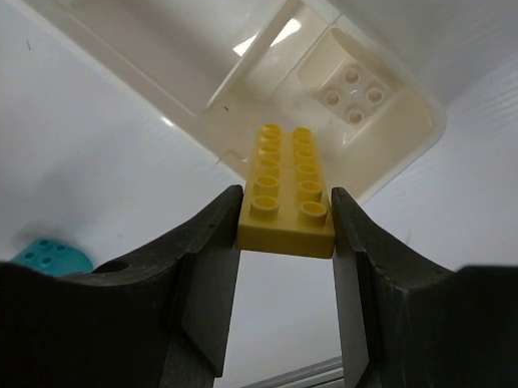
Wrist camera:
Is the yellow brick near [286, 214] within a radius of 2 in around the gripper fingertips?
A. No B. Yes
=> B
